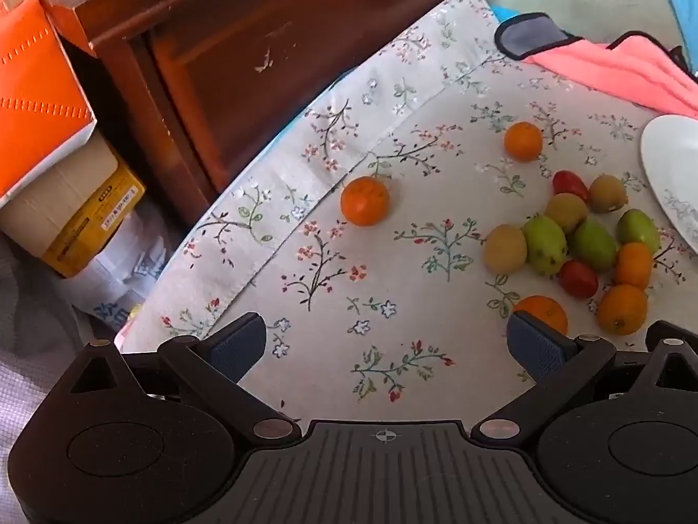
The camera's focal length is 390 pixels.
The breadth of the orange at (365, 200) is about one inch.
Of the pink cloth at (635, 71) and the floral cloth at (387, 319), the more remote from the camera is the pink cloth.
